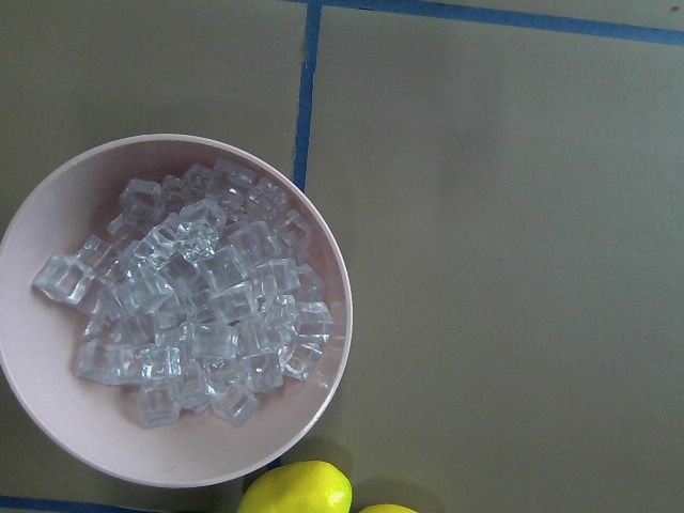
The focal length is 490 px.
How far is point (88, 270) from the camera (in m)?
0.32
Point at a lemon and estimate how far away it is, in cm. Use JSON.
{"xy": [302, 486], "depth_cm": 34.9}
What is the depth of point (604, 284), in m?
0.38
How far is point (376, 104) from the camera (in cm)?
36.0
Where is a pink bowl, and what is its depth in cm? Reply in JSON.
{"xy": [89, 417], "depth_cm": 30.9}
